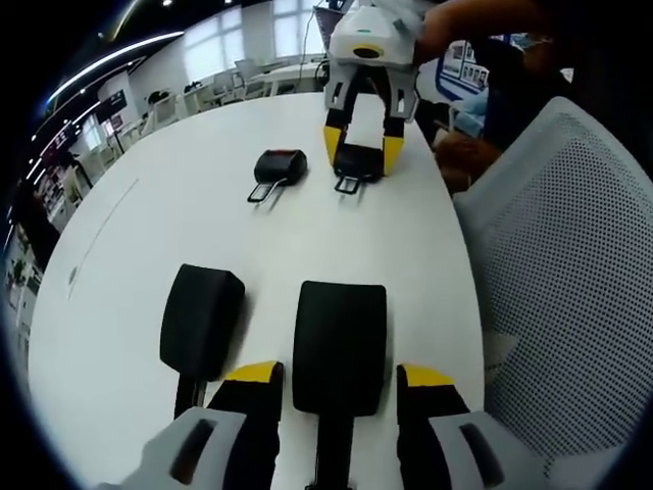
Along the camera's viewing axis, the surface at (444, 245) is 7.0 inches out.
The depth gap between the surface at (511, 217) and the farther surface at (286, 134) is 5.9 inches.
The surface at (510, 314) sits 5.4 inches from the camera.
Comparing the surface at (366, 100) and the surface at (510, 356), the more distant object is the surface at (366, 100).
